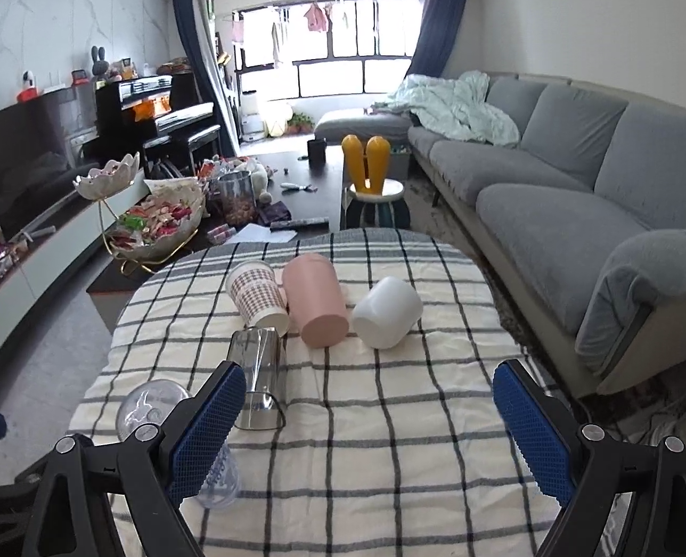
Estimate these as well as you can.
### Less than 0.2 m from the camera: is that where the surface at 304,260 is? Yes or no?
no

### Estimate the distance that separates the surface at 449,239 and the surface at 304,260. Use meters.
1.29 m

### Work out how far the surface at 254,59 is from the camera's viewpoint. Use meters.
3.69 m

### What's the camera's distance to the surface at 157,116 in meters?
1.97 m

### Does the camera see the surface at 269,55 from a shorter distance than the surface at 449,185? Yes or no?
no

